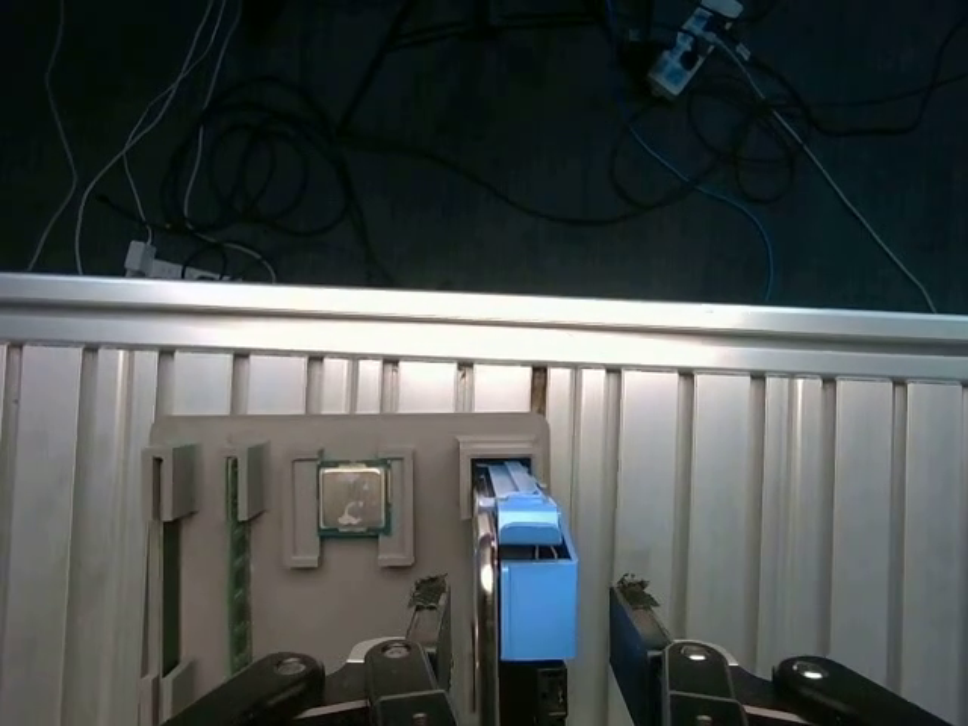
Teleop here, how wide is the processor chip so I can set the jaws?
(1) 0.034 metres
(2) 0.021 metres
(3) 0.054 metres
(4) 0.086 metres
1
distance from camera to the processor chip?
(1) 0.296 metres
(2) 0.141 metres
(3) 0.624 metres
1
